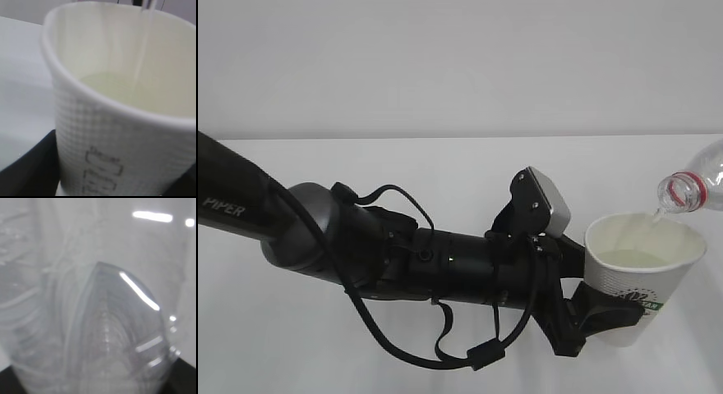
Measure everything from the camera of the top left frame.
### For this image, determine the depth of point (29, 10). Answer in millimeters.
570 mm

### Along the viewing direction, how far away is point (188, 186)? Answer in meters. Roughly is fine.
0.07 m

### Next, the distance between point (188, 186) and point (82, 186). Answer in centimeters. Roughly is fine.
4 cm

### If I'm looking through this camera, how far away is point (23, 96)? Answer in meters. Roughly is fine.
0.30 m

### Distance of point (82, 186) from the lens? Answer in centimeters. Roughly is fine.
8 cm

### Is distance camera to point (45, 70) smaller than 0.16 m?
no

